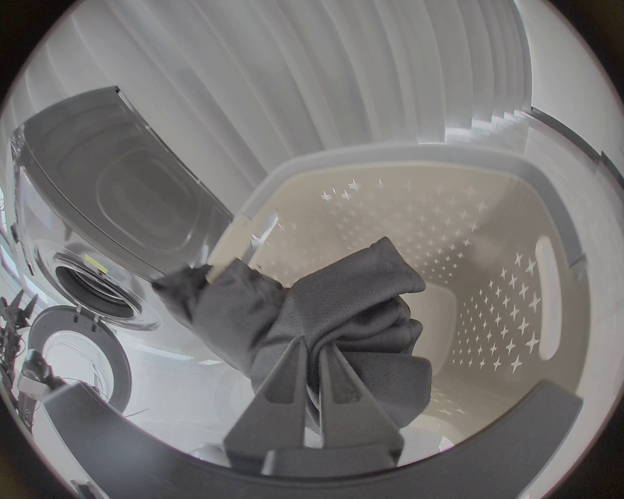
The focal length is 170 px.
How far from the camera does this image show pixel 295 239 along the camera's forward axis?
1.059 ft

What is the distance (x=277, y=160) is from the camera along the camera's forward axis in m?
0.577

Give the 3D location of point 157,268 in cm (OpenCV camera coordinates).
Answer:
(-31.0, 3.8, 26.2)

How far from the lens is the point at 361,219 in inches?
12.20

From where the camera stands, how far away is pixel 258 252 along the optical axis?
0.865ft

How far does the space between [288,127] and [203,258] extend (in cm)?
52.1

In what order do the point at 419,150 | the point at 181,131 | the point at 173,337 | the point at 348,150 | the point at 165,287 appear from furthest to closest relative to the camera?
1. the point at 173,337
2. the point at 181,131
3. the point at 348,150
4. the point at 419,150
5. the point at 165,287

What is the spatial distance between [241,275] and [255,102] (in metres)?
0.598

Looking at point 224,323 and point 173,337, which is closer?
point 224,323

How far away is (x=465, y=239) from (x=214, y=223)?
636 millimetres

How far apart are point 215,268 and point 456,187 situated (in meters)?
0.324

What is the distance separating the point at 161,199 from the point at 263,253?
0.325 metres

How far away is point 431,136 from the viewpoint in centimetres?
61.2

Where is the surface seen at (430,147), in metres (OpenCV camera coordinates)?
(0.134, -0.115, 0.149)

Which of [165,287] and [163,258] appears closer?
[165,287]

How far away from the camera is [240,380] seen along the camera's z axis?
0.438 meters

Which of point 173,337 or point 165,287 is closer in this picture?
point 165,287

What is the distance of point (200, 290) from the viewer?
145 millimetres

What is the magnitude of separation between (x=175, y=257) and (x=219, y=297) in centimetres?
28.4

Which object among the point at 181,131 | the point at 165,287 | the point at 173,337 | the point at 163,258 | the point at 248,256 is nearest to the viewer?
the point at 165,287

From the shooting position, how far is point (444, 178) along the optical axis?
16.6 centimetres

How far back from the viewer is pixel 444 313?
32.6 cm

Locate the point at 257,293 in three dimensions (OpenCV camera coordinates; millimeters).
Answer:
(-52, 43, 154)
